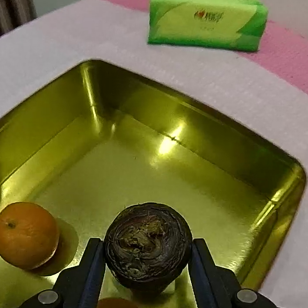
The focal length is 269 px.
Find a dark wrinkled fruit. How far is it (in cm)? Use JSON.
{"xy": [147, 248], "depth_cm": 10.8}
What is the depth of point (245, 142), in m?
0.151
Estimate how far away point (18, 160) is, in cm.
18.4
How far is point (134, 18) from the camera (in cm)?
32.3
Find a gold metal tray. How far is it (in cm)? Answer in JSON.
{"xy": [286, 225], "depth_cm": 11.7}
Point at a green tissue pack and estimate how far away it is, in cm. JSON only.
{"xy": [206, 15], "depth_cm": 24.2}
